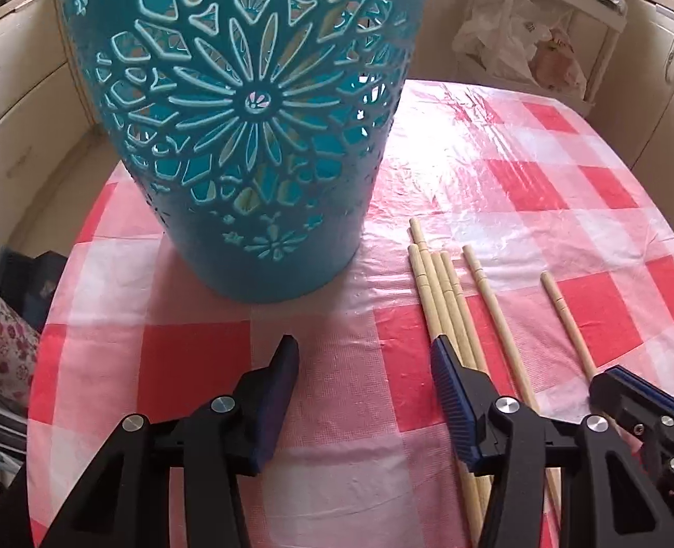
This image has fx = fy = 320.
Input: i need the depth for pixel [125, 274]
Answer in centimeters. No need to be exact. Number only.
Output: 15
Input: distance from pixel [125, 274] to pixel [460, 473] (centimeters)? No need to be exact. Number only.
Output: 19
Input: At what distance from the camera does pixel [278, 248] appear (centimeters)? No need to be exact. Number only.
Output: 11
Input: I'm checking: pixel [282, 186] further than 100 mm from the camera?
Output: no
